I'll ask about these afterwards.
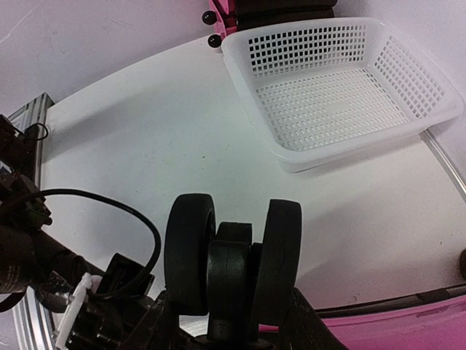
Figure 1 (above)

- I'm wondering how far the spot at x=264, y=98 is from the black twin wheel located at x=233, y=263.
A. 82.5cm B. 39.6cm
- B
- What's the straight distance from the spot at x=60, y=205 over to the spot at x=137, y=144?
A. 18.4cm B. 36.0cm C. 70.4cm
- A
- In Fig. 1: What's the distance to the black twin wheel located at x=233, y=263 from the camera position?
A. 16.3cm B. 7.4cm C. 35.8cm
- B
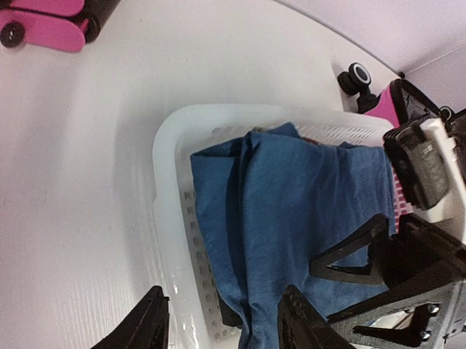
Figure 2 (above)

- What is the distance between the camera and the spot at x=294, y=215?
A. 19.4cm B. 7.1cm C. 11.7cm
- A
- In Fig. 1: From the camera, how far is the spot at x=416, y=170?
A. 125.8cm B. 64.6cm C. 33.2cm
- C
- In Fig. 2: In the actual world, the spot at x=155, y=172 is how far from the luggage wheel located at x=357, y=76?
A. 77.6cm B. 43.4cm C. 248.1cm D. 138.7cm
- B
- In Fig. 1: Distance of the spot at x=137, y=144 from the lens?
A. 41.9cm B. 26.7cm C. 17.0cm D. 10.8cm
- A
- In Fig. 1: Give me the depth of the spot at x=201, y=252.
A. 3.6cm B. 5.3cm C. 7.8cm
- C
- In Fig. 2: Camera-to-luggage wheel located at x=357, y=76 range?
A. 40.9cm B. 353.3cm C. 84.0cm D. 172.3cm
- A
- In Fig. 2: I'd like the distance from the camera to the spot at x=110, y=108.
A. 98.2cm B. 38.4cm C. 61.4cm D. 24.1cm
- D
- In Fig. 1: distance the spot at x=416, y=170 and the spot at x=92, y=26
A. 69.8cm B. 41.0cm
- A
